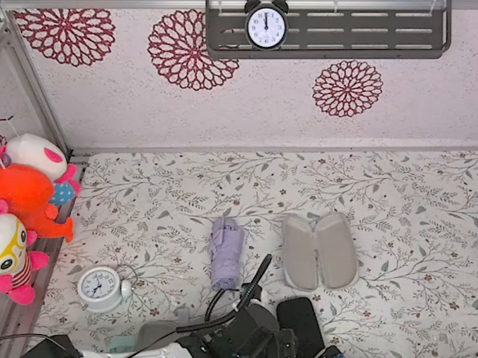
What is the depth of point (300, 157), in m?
1.234
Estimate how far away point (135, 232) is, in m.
1.080
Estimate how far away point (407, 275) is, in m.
1.010
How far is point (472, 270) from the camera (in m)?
1.015
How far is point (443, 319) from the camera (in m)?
0.946
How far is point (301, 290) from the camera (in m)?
0.962
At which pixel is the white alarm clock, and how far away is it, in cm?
(101, 289), 94.7 cm
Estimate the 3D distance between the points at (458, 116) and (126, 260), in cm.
89.5
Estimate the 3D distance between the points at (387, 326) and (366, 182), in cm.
38.3
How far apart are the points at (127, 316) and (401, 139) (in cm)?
82.5
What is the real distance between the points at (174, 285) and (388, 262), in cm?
46.2
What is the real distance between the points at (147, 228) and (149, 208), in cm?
6.2
